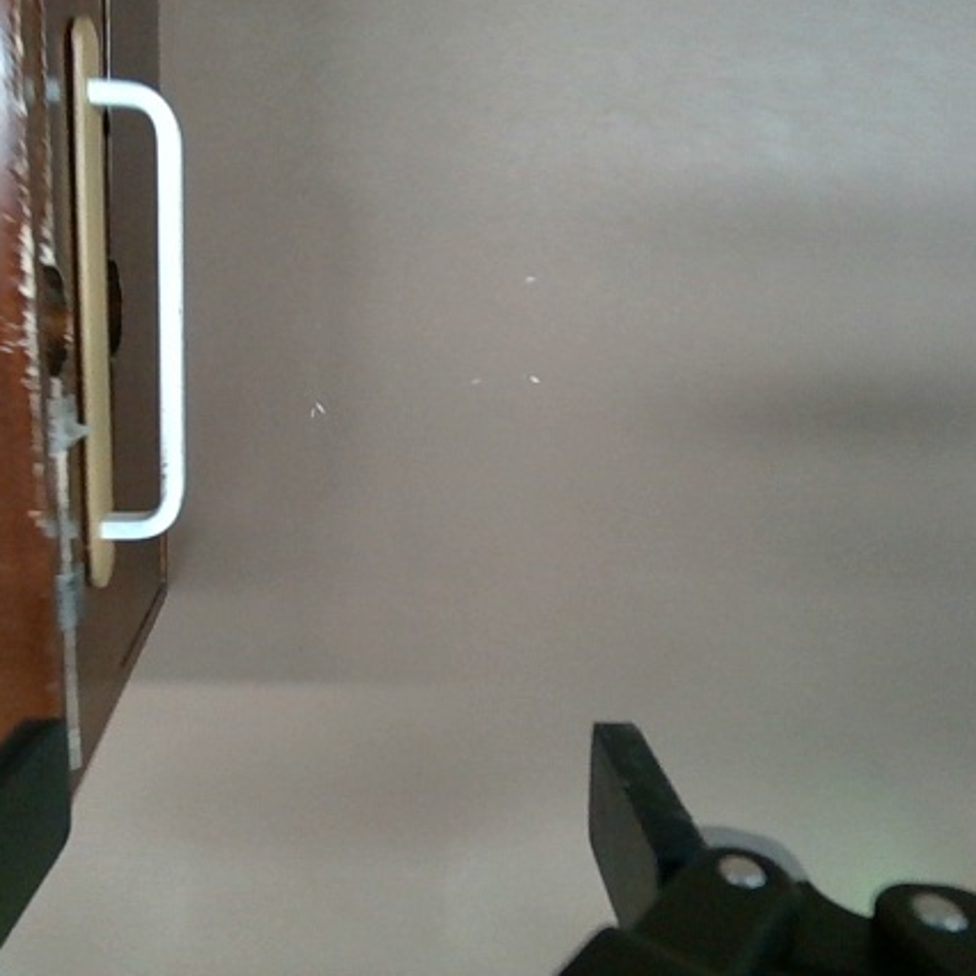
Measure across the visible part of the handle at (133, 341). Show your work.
Actual size ≈ 16.5 cm
Endpoints: (124, 82), (140, 539)
Apparent size = √((140 − 124)² + (539 − 82)²) = 457 px
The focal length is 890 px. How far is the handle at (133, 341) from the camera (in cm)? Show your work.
Depth = focal length × actual size ÷ apparent size = 890 × 16.5 ÷ 457 = 32.1 cm
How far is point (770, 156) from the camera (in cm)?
47.9
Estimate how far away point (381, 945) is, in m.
0.58
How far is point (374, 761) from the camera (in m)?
0.55
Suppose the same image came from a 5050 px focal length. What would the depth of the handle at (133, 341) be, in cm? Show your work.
Depth = focal length × actual size ÷ apparent size = 5050 × 16.5 ÷ 457 = 182.3 cm
